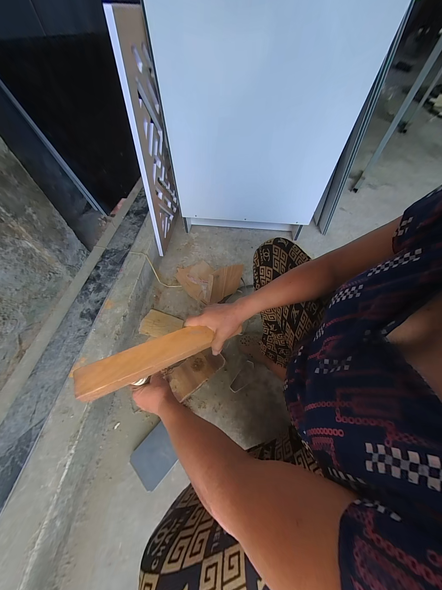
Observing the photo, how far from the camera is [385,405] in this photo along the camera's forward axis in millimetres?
142

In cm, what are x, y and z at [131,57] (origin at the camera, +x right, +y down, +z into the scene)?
(-19.9, -52.8, 42.2)

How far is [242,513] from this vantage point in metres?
0.168

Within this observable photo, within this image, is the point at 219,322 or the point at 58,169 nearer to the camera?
the point at 219,322

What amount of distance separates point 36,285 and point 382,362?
1167mm

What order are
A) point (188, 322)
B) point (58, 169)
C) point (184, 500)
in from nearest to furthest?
1. point (184, 500)
2. point (188, 322)
3. point (58, 169)

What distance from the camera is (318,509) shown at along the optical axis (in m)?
0.133

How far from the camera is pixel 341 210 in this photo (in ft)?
3.799

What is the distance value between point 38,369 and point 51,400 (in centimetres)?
9.8

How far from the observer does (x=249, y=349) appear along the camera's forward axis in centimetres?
63.5

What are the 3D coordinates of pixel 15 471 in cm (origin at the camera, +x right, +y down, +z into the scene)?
(-42.7, 36.7, 39.3)

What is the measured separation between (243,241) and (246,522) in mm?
968

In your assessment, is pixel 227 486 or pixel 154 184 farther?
pixel 154 184

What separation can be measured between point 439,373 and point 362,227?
3.900 ft

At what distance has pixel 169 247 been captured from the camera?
0.955 meters

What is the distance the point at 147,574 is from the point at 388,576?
9.70 inches

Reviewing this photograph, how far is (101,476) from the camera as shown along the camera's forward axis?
484 mm

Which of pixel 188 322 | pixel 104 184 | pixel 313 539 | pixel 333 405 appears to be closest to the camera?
pixel 313 539

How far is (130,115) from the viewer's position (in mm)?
456

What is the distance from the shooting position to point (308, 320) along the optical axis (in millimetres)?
407

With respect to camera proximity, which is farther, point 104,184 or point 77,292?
point 104,184

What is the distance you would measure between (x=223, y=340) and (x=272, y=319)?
0.176 metres

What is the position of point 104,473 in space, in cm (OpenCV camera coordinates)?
(-30.1, 46.0, 48.9)
